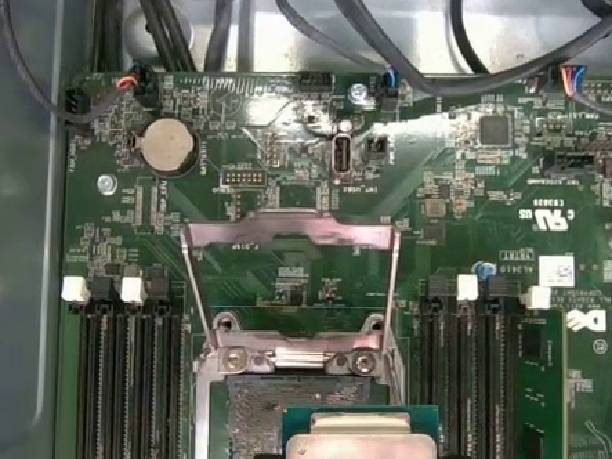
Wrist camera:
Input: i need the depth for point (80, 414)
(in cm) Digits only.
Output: 19.8
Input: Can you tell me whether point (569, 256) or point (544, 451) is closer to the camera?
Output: point (544, 451)
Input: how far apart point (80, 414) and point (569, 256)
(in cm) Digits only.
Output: 18.9
